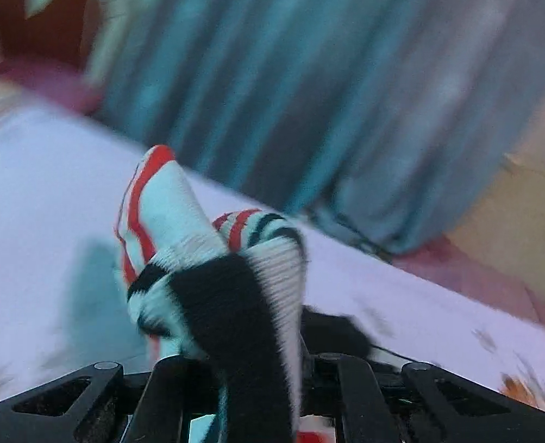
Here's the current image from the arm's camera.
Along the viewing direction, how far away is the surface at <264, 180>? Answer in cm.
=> about 154.6 centimetres
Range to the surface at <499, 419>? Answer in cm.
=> about 6.3 centimetres
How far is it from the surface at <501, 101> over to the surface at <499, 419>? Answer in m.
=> about 1.648 metres
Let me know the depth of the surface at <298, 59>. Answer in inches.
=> about 53.7 inches
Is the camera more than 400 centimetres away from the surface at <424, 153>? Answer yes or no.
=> no
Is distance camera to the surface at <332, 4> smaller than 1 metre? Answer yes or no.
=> no
